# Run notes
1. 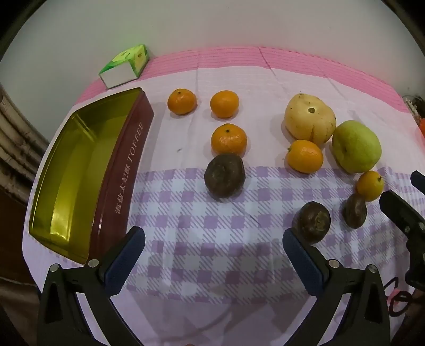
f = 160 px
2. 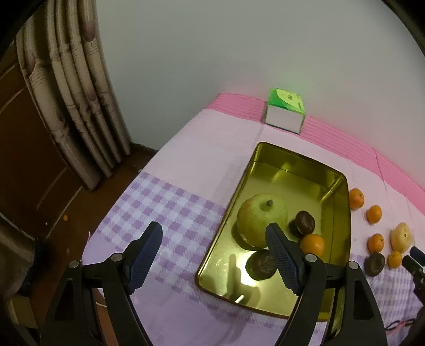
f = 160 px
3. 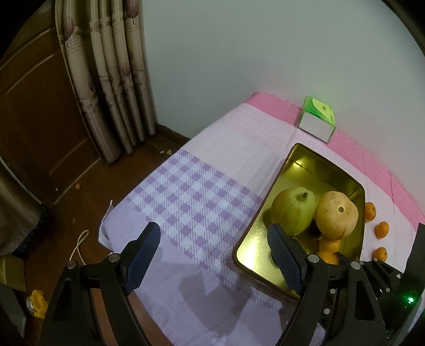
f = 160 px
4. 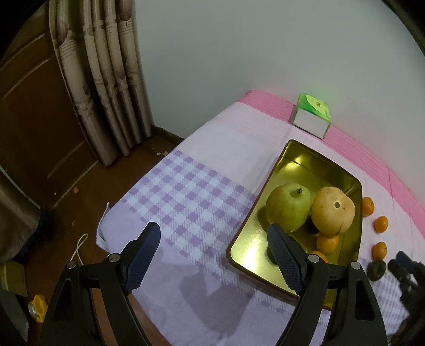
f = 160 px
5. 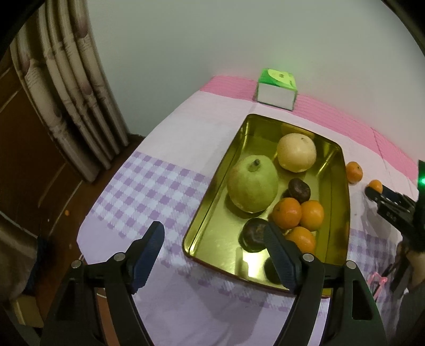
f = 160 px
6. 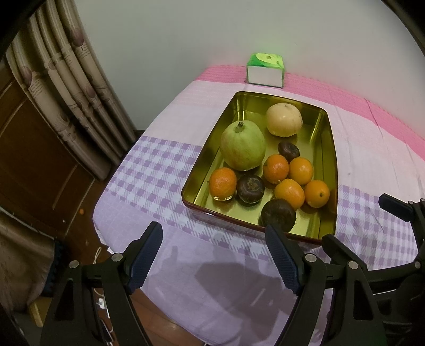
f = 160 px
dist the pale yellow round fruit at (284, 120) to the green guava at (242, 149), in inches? 4.1
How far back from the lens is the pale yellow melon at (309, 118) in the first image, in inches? 5.8
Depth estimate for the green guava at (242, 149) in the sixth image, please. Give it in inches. 7.6
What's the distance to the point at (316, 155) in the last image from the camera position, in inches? 9.2
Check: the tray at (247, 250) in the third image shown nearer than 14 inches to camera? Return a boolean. true
